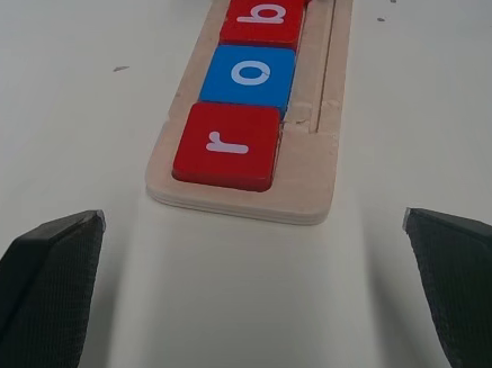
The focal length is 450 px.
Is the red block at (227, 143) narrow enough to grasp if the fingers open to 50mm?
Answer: yes
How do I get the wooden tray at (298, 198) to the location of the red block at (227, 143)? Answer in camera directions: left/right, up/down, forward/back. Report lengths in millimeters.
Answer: left: 21, up: 17, forward: 8
